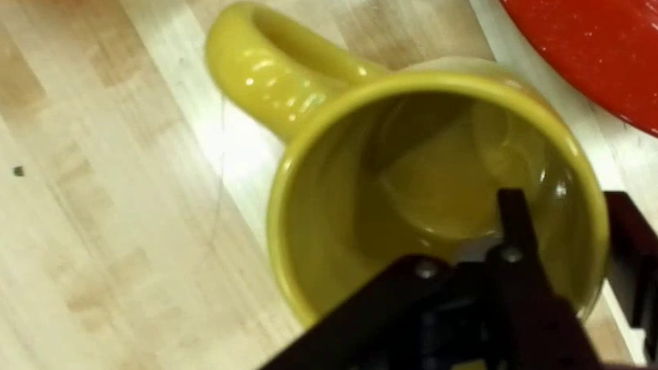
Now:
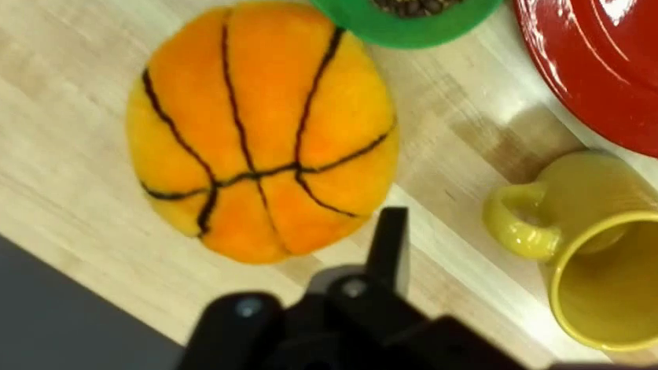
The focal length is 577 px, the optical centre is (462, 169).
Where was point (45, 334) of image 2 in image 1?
out of view
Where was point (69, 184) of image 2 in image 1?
out of view
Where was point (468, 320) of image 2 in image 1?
[236, 282]
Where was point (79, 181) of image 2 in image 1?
out of view
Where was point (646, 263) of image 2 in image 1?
hidden
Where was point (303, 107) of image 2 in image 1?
out of view
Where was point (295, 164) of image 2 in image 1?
out of view
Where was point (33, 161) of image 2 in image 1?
out of view
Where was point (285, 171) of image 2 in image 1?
out of view
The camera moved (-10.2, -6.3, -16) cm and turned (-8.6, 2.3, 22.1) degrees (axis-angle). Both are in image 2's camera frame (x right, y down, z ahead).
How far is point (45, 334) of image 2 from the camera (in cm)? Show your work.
Same point in image 1: out of view, so can't triangulate
Depth by eye ≈ 48.0 cm
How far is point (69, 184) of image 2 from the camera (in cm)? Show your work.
Same point in image 1: out of view, so can't triangulate
Depth by eye ≈ 37.0 cm
